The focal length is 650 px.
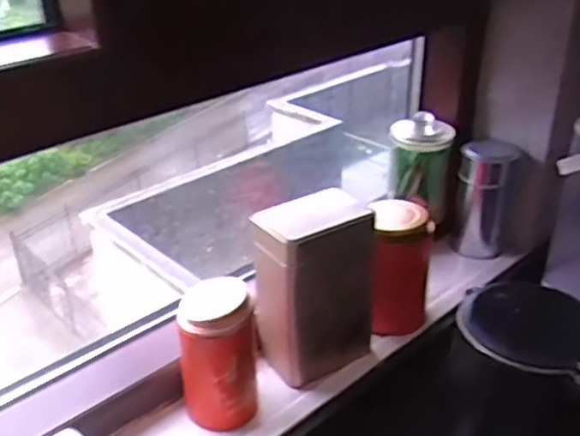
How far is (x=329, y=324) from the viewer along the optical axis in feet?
2.558

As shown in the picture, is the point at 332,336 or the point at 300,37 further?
the point at 300,37

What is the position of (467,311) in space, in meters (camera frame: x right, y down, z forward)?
(0.171, 0.090, 0.635)

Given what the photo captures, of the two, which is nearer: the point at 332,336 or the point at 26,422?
the point at 26,422

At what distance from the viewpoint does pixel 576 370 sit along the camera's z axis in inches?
22.29

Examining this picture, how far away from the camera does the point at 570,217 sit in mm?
960

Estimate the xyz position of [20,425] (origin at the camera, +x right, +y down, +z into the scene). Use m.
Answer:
(-0.285, 0.218, 0.681)

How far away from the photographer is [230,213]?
0.846m

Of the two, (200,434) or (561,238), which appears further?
(561,238)

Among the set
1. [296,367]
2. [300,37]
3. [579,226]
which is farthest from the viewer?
[300,37]

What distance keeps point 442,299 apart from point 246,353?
35.8cm

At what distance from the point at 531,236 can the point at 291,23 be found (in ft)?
2.102

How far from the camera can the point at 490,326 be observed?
0.616 m

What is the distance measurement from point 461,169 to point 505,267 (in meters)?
0.183

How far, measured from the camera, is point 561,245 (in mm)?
1023

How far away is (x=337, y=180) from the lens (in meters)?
1.005

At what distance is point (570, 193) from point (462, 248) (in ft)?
0.657

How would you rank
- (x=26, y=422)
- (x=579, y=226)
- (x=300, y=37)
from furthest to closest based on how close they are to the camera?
(x=300, y=37), (x=579, y=226), (x=26, y=422)

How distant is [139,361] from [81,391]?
69 mm

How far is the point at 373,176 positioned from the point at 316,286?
36.2 cm

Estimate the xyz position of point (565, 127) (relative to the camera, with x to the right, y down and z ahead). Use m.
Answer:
(0.357, -0.117, 0.856)

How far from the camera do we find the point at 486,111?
1037mm

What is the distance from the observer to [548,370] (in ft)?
1.875
